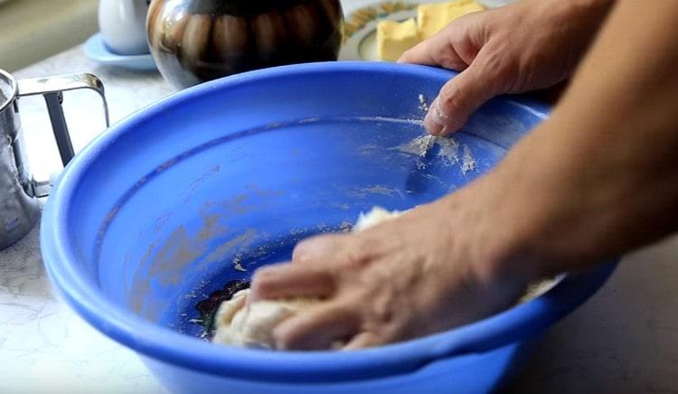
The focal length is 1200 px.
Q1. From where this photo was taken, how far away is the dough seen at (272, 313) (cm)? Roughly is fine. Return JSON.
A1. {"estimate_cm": 66}

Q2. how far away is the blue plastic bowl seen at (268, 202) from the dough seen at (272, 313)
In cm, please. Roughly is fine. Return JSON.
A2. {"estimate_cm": 22}

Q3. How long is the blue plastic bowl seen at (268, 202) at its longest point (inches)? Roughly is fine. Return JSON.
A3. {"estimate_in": 15}

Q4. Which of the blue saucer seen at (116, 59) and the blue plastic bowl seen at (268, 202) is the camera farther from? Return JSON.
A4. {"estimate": "blue saucer"}

